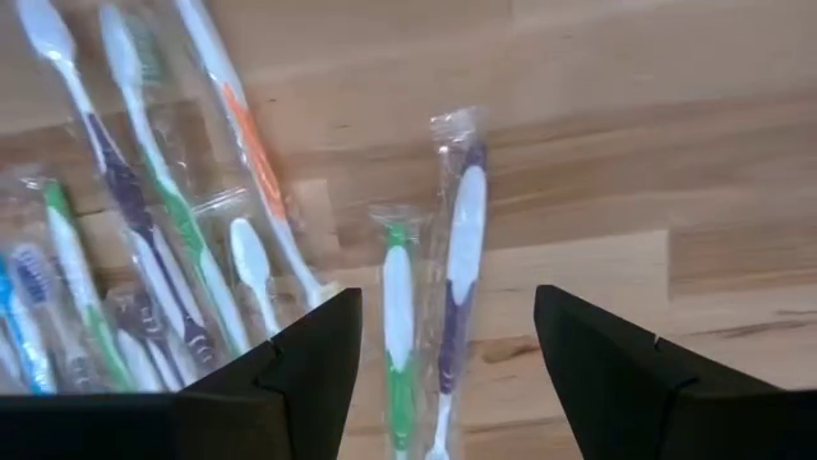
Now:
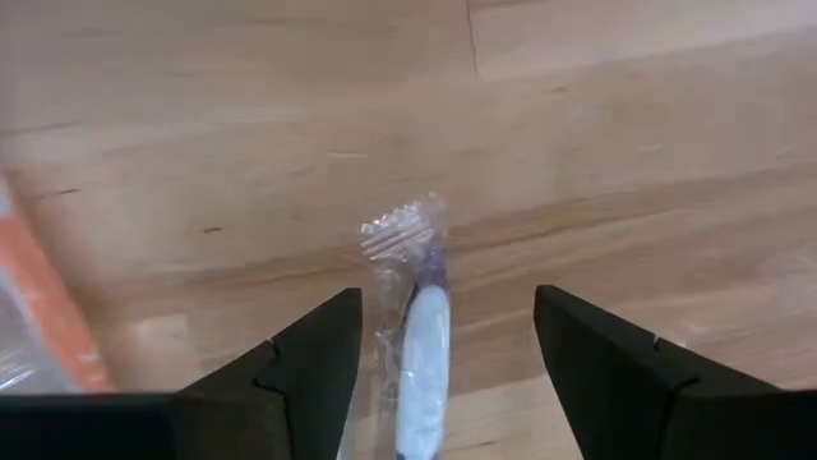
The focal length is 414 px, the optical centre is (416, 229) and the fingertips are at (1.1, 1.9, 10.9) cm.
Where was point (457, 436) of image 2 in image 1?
[489, 281]
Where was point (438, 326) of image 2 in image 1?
[479, 193]
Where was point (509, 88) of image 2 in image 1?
[534, 36]
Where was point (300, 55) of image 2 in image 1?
[400, 16]
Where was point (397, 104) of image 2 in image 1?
[457, 47]
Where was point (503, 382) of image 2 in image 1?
[527, 245]
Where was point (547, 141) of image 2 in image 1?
[559, 72]
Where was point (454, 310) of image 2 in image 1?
[491, 184]
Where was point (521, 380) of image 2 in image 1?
[540, 244]
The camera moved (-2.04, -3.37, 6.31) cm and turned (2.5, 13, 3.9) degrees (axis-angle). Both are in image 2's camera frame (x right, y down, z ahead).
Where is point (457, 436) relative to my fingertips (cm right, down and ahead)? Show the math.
Same point in image 1: (489, 281)
Lens distortion: small
Corrected for the turn = (489, 281) rotated by (-2.5, -13, -3.9) degrees = (398, 297)
Parallax in y = 297 - 436 = -139 px
Pixels from centre = 297 - 229 = 68 px
Depth = (focal length * move down - pixels from centre * move ahead) / parallax = (414 * (-3.37) - 68 * 6.31) / (-139) = (-1395.18 - 429.08) / (-139) = -1824.26 / (-139) = 13.1 cm
Right of the camera = (x - centre x) * depth / focal length = (457 - 416) * 13.1 / 414 = 1.3 cm
Down from the camera = (y - centre y) * depth / focal length = (436 - 229) * 13.1 / 414 = 6.5 cm
Offset = (right, down, depth) - fingertips = (1.3, 6.5, 13.1) - (1.1, 1.9, 10.9) = (0.2, 4.6, 2.2) cm
Is that point where the fingertips would close? no
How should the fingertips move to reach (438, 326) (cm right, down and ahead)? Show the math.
Same point in image 1: (479, 193)
Lens distortion: small
Corrected for the turn = (479, 193) rotated by (-2.5, -13, -3.9) degrees = (383, 210)
Parallax in y = 210 - 326 = -116 px
Pixels from centre = 210 - 229 = -19 px
Depth = (focal length * move down - pixels from centre * move ahead) / parallax = (414 * (-3.37) - (-19) * 6.31) / (-116) = (-1395.18 - (-119.89)) / (-116) = -1275.29 / (-116) = 11.0 cm
Right of the camera = (x - centre x) * depth / focal length = (438 - 416) * 11.0 / 414 = 0.6 cm
Down from the camera = (y - centre y) * depth / focal length = (326 - 229) * 11.0 / 414 = 2.6 cm
Offset = (right, down, depth) - fingertips = (0.6, 2.6, 11.0) - (1.1, 1.9, 10.9) = (-0.5, 0.7, 0.1) cm
Is that point where the fingertips would close? yes
